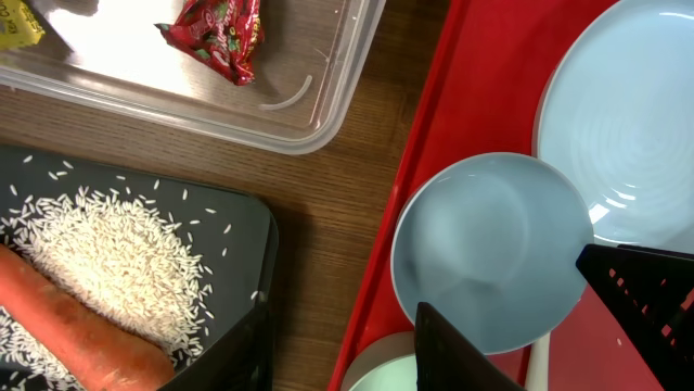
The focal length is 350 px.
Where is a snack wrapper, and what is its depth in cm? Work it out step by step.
Position in the image: (215, 32)
Edge pixels: (168, 42), (258, 42)
Apparent size = 258 - 168 = 90 px
True size ≈ 4.8 cm
Distance = focal length × true size / apparent size = 350 × 4.8 / 90 = 18.7 cm
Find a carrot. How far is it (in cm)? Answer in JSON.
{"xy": [114, 362], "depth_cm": 20.9}
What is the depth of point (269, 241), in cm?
23.5
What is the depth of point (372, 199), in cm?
24.0
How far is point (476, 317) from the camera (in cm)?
23.2
